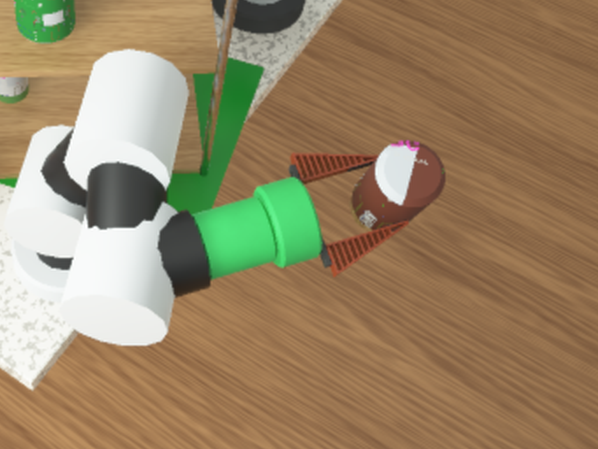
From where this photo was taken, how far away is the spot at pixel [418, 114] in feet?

about 7.8 ft

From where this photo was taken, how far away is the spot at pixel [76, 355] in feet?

about 6.0 ft

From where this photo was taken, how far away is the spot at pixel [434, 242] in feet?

about 7.1 ft

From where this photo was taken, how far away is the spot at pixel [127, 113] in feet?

about 2.4 ft

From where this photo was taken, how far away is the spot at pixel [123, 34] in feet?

about 3.1 ft

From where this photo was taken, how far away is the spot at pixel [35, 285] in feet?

about 3.1 ft

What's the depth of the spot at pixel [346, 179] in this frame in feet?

about 7.3 ft

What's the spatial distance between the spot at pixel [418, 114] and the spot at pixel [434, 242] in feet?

about 1.3 ft

